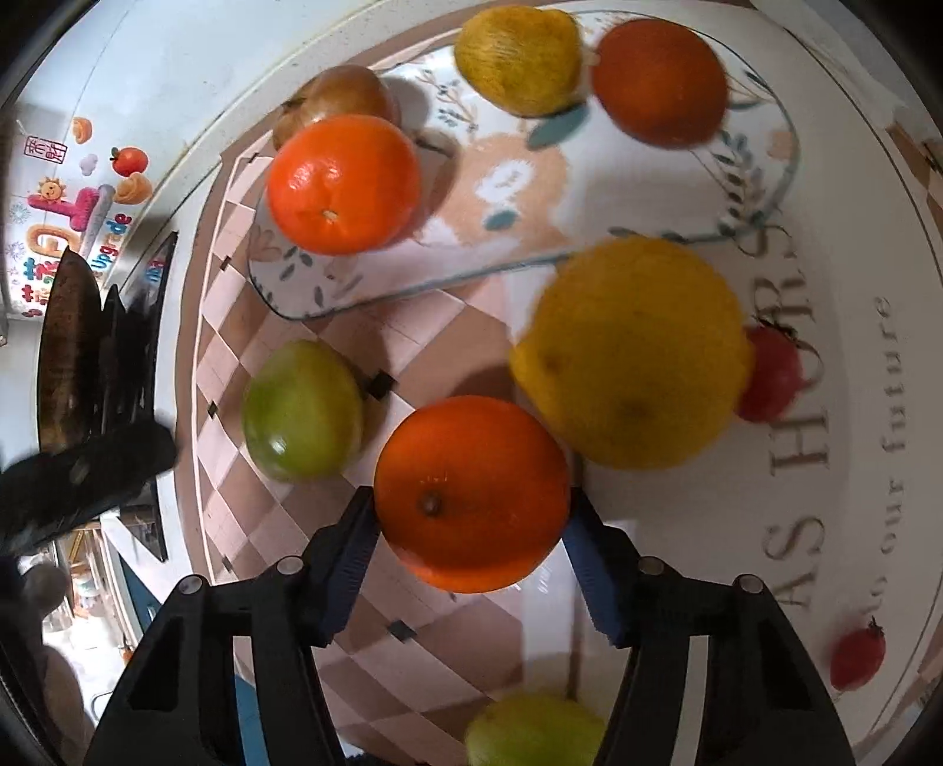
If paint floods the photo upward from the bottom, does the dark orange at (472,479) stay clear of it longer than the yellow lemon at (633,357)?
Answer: no
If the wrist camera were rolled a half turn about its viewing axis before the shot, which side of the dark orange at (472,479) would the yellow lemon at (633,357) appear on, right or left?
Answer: left
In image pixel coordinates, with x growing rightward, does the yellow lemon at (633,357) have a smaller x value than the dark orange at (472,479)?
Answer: no
